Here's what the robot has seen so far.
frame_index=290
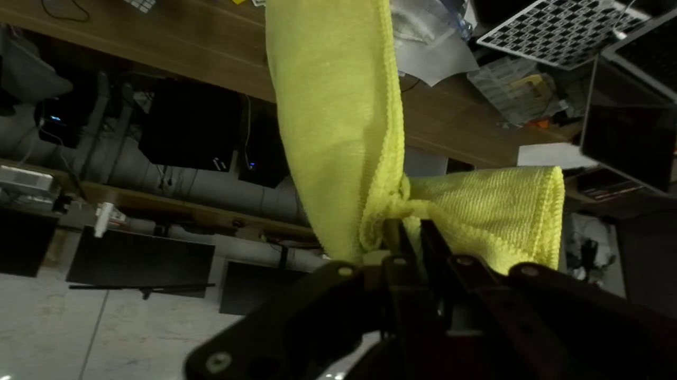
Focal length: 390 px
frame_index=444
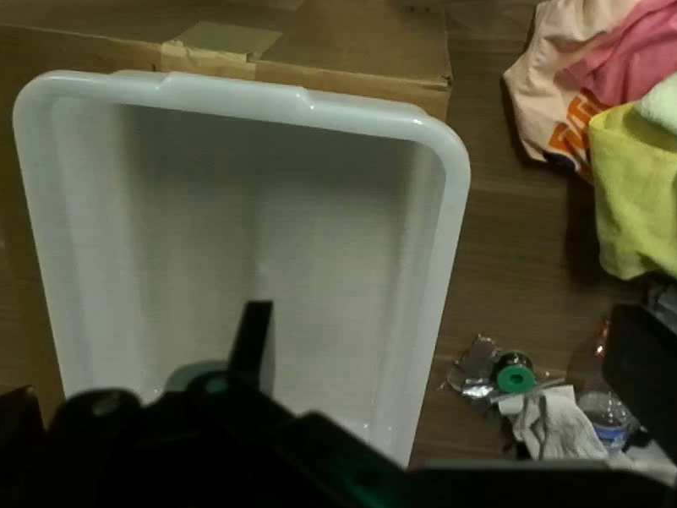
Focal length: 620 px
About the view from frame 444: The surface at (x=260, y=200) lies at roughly 1.6 feet from the camera.
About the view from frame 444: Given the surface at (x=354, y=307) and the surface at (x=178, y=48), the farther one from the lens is the surface at (x=354, y=307).
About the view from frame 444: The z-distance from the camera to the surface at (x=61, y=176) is 1.3 feet.
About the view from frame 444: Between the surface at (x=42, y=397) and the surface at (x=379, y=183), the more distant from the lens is the surface at (x=42, y=397).
